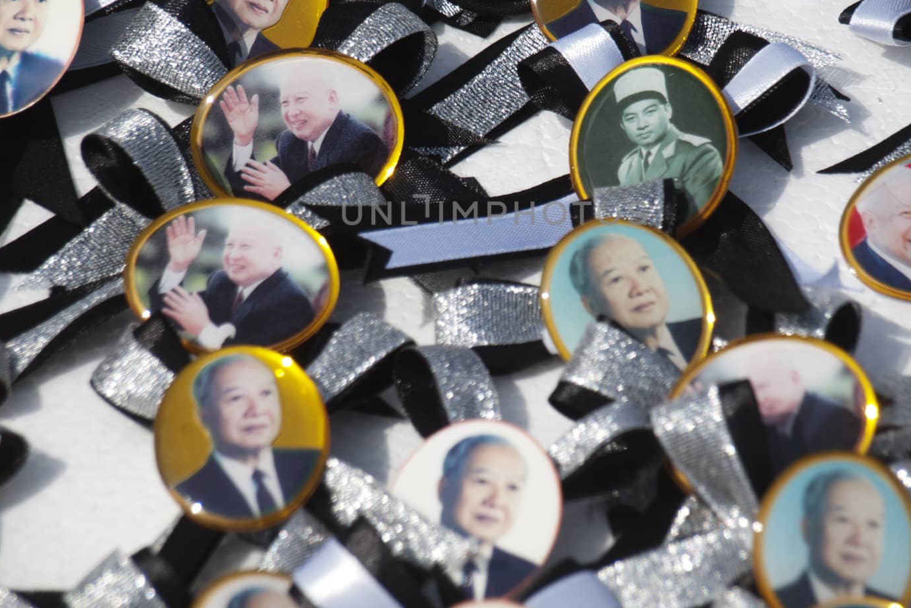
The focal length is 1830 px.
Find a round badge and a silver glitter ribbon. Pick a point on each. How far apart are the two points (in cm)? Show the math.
Round badge: pixel (232, 276), depth ~ 39.2 cm
Silver glitter ribbon: pixel (707, 455), depth ~ 36.1 cm
Offset in the image plane ~ 10.4 cm
Depth offset = 39.2 - 36.1 = 3.1 cm
Total distance = sqrt(offset in the image plane**2 + depth offset**2) = sqrt(10.4**2 + 3.1**2) = 10.9 cm
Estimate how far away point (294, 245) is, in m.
0.396
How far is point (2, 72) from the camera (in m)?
0.429
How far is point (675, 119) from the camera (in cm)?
41.2
